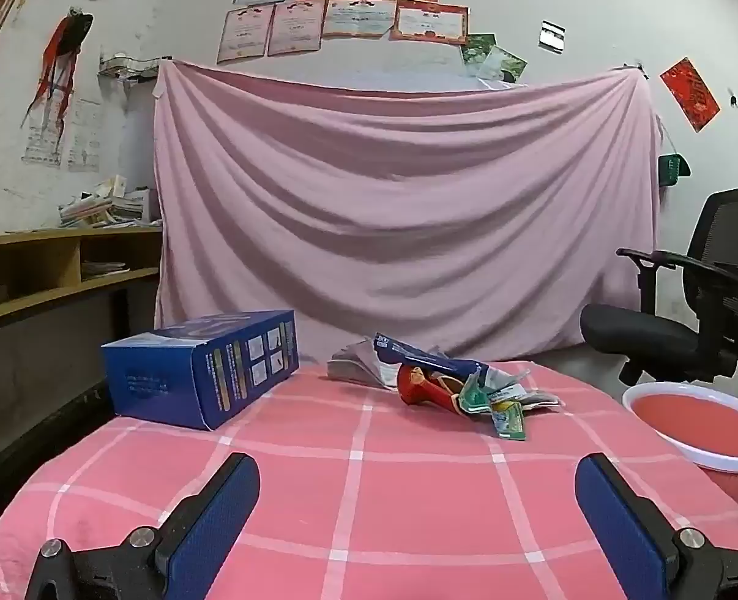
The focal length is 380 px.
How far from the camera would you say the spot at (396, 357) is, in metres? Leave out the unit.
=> 0.358
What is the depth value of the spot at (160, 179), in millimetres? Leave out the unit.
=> 1090
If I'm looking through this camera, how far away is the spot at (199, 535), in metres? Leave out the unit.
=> 0.069
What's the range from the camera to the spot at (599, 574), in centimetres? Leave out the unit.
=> 12.7
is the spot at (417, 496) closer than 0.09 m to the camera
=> no
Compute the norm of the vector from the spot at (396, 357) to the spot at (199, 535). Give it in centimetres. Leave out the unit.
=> 29.7
